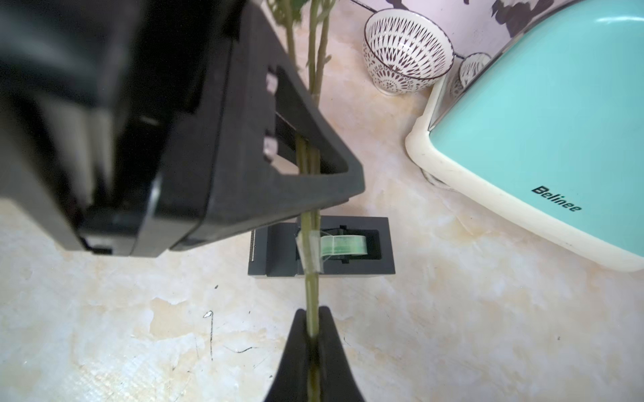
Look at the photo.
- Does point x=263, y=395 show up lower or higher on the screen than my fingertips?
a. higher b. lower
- b
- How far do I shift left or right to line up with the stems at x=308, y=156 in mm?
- 3mm left
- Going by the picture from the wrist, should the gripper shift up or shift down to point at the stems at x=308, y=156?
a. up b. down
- a
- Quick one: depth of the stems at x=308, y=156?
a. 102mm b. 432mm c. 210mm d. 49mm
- a
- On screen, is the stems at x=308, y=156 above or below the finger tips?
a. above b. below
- a
